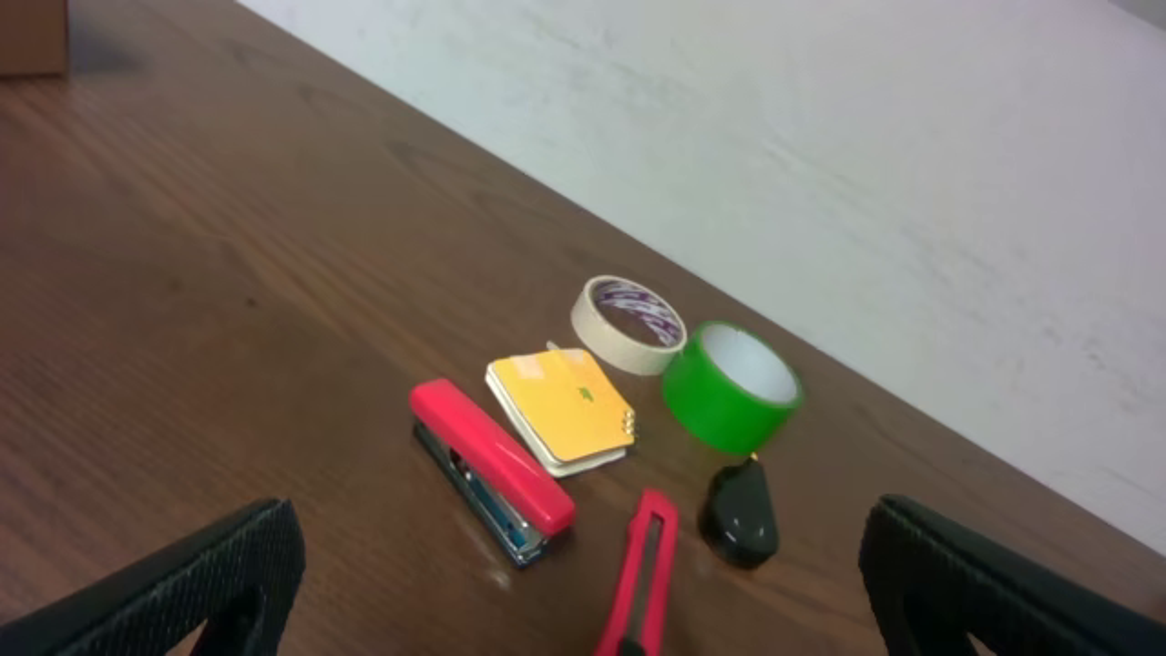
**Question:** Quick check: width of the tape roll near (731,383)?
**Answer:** 0.080 metres.

